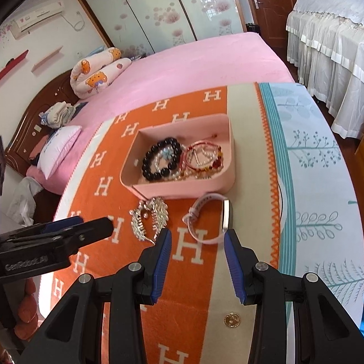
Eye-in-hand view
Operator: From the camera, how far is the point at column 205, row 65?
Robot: About 853 mm.
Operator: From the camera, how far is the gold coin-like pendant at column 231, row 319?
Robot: About 145 mm.
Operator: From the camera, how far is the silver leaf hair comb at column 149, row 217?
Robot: About 265 mm.
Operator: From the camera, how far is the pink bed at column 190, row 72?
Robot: About 844 mm.
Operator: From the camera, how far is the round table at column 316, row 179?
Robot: About 193 mm.
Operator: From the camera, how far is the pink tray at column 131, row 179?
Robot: About 293 mm.
